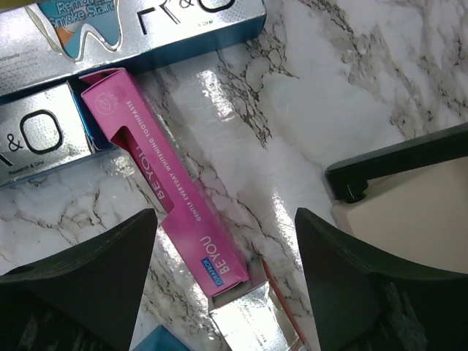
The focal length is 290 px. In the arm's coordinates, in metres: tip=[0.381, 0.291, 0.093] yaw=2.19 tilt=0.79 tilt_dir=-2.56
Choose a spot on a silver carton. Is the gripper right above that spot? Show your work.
Silver carton: pixel (249, 314)
Going straight down, the gripper lands at: (224, 194)
Gap right in the image ≈ 0.015 m
Gap up in the image ≈ -0.075 m
Image right, in the arm's axes = (cos(yaw), sin(yaw)) = (cos(2.19), sin(2.19)) = (-0.580, 0.814)
Image up, in the arm's axes = (-sin(yaw), cos(yaw)) = (-0.814, -0.580)
Move = gap right × image right + gap up × image up = 0.015 × (-0.580, 0.814) + (-0.075) × (-0.814, -0.580) = (0.052, 0.056) m
Goal = tip + move = (0.381, 0.291) + (0.052, 0.056) = (0.433, 0.347) m
Length of the move = √(0.052² + 0.056²) = 0.076 m
Lined up (within 0.02 m)? 0.076 ≥ 0.02, so no
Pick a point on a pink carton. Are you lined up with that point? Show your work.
Pink carton: pixel (200, 235)
Going straight down, the gripper lands at: (224, 194)
Gap right in the image ≈ -0.016 m
Gap up in the image ≈ -0.022 m
Image right, in the arm's axes = (cos(yaw), sin(yaw)) = (cos(2.19), sin(2.19)) = (-0.580, 0.814)
Image up, in the arm's axes = (-sin(yaw), cos(yaw)) = (-0.814, -0.580)
Move = gap right × image right + gap up × image up = -0.016 × (-0.580, 0.814) + (-0.022) × (-0.814, -0.580) = (0.027, 0.000) m
Goal = tip + move = (0.381, 0.291) + (0.027, 0.000) = (0.408, 0.291) m
Length of the move = √(0.027² + 0.000²) = 0.027 m
Lined up (within 0.02 m)? 0.027 ≥ 0.02, so no
